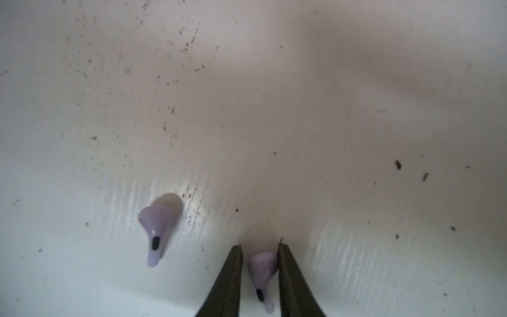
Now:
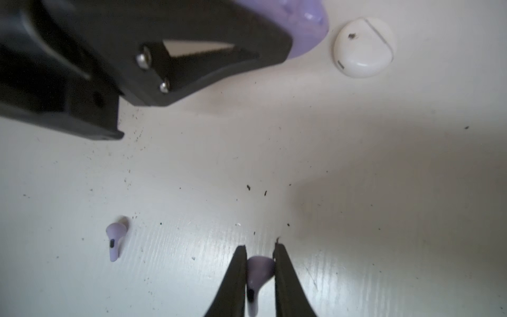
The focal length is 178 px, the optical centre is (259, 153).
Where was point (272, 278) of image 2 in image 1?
on the gripper
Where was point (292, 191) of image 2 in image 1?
[470, 176]
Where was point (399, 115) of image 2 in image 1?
out of view
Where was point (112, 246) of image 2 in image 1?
[155, 248]
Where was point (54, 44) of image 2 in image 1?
moved
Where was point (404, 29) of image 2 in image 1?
out of view
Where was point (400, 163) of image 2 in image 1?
out of view
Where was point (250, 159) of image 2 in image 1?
[410, 114]
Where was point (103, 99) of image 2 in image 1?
moved
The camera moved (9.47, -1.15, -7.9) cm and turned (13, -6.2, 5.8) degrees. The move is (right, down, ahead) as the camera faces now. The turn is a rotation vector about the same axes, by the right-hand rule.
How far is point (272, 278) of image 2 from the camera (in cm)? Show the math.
Match in image 1: it moves with the camera, so can't triangulate
Depth by eye ≈ 6.8 cm
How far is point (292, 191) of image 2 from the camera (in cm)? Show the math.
Match in image 1: (470, 176)
Lens distortion: small
Without the rotation = (470, 176) rotated by (-13, 6.2, -5.8) degrees = (540, 198)
Parallax in x = 540 − 292 = 248 px
Pixels from centre = 540 − 259 = 281 px
Depth = (focal length × move right − pixels from centre × move ahead) ÷ parallax = (178 × 9.47 − 281 × (-7.9)) ÷ 248 = (1685.66 − (-2219.9)) ÷ 248 = 3905.56 ÷ 248 = 15.7 cm
